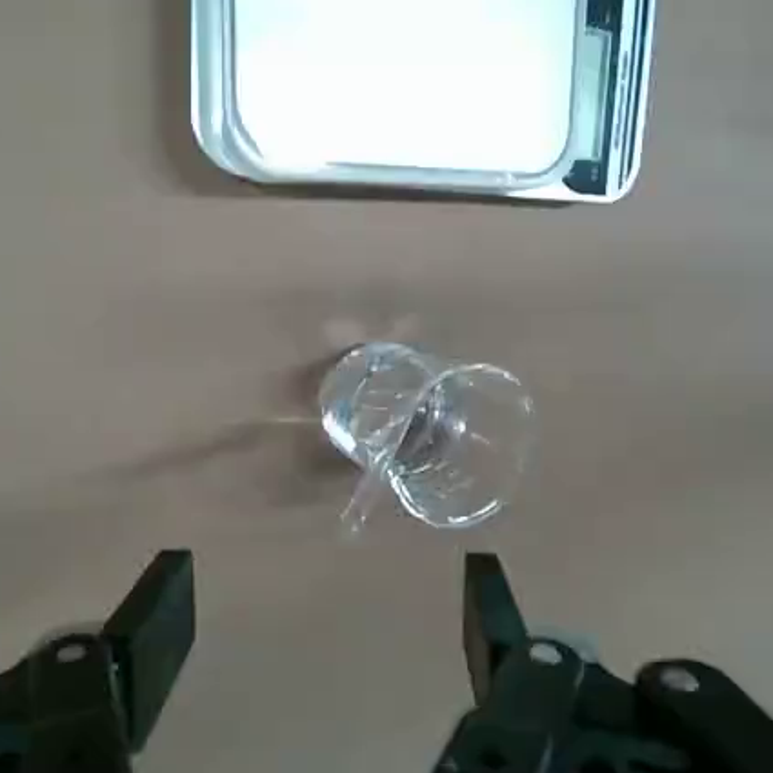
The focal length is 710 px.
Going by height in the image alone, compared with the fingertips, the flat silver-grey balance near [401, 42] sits higher.
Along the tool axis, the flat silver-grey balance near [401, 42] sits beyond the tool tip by 11 cm.
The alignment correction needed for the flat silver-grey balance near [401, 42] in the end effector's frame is 2 cm to the right and 15 cm up.
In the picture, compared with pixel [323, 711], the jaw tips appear higher.
